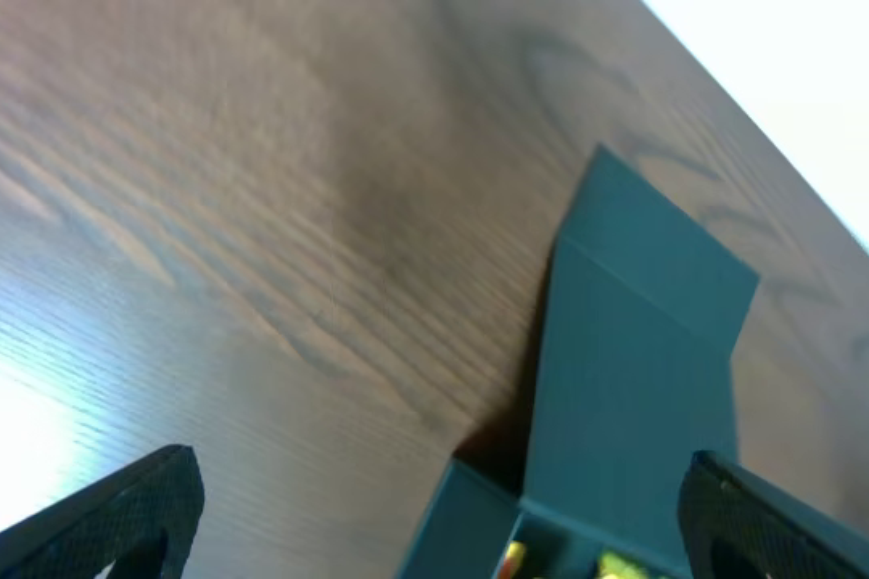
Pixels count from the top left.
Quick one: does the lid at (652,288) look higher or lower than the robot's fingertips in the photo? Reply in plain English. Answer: In the photo, the lid at (652,288) appears higher than the robot's fingertips.
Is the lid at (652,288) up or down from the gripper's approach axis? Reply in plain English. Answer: For pointing at the lid at (652,288), the required vertical shift in the end effector's frame is down.
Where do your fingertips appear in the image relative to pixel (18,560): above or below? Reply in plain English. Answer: The fingertips appear above pixel (18,560) in the image.
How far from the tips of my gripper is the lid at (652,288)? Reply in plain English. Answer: From the end effector fingertips to the lid at (652,288) it is 13.7 inches.
